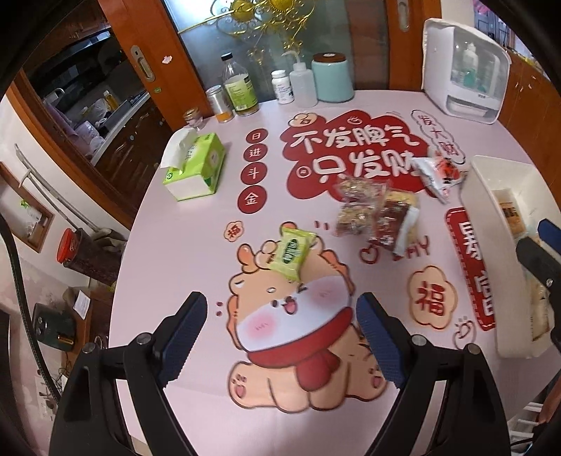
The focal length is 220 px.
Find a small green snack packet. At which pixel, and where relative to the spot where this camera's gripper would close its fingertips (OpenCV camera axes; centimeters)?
(290, 254), offset (1.6, -1.2, 16.0)

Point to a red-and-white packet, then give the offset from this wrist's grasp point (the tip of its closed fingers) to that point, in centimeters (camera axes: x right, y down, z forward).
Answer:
[440, 174], offset (25.8, -13.6, 13.2)

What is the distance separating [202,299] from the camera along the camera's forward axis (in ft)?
0.35

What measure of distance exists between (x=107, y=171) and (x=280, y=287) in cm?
131.4

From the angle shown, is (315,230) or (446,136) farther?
(446,136)

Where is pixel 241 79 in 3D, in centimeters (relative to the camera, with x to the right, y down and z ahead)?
(-9.9, -41.5, 44.9)

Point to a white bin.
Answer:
[491, 182]

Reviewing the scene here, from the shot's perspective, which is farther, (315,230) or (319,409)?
(315,230)

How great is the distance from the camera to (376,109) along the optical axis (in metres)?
0.45

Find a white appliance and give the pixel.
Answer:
(463,70)

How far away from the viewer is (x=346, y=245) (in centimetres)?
29.6

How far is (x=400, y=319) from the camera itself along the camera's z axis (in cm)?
22.9

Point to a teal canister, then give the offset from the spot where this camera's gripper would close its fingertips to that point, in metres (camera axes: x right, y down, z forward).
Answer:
[333,77], offset (0.139, -0.441, 0.295)

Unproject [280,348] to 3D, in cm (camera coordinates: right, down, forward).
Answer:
(0.2, 13.9, 24.8)

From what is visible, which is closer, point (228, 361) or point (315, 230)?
point (228, 361)

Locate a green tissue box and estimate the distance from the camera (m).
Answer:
(195, 165), 0.365 m

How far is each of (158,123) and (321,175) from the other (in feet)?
5.68

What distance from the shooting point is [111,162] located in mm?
980

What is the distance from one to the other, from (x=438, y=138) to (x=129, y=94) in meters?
2.38

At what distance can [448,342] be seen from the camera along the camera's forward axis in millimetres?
192

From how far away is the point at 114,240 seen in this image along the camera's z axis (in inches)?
44.82

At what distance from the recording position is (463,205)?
27.6 centimetres

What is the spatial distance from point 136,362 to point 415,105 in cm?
72.1
